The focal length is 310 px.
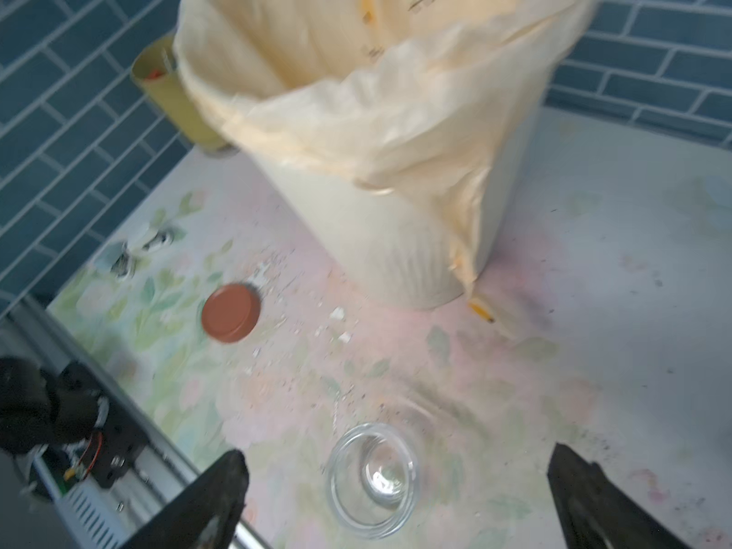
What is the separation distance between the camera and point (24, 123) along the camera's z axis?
523mm

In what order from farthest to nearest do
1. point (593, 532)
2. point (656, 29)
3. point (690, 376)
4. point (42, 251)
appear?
point (42, 251), point (656, 29), point (690, 376), point (593, 532)

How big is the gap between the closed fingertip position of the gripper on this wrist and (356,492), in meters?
0.306

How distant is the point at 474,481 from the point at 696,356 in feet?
0.921

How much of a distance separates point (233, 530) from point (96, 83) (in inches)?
28.93

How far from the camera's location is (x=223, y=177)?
61.2cm

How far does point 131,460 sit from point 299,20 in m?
0.513

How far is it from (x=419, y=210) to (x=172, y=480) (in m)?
0.438

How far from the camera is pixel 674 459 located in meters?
0.284

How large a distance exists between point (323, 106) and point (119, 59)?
658 mm

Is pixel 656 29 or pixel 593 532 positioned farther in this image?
pixel 656 29

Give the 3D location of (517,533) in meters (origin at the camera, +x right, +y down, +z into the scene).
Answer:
(0.153, 0.243, 0.292)

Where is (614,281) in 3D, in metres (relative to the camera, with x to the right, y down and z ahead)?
(0.316, 0.008, 0.367)

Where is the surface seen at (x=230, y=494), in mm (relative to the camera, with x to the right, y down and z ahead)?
(-38, 58, 88)

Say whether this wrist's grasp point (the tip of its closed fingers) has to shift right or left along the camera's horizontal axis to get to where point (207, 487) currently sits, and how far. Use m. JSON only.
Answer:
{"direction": "left", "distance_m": 0.048}

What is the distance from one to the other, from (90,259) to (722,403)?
932 millimetres

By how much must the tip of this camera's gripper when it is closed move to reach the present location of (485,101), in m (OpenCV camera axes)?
(0.046, -0.126, 0.043)

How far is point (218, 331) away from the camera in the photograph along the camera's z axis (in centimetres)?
45.3

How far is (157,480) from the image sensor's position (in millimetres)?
400

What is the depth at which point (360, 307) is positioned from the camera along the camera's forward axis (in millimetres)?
435

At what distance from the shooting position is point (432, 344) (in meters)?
0.390

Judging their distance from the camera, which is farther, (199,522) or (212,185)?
(212,185)

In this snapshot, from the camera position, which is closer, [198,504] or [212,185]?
[198,504]

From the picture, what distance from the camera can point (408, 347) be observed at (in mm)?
395

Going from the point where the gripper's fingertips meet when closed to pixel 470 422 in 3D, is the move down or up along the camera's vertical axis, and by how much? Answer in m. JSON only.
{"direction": "down", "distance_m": 0.106}

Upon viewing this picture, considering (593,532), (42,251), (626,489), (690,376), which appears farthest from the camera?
(42,251)

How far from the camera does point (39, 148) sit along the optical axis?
1.784 feet
